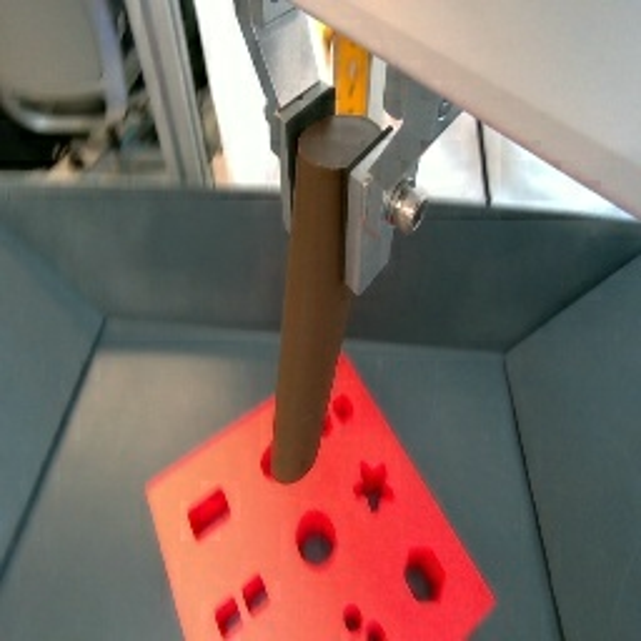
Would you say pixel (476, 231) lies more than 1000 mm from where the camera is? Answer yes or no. No.
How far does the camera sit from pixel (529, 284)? 454 mm.
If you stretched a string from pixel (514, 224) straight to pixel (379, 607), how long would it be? 321 mm.
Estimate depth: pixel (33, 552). 388 mm.
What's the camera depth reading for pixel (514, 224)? 422 mm.
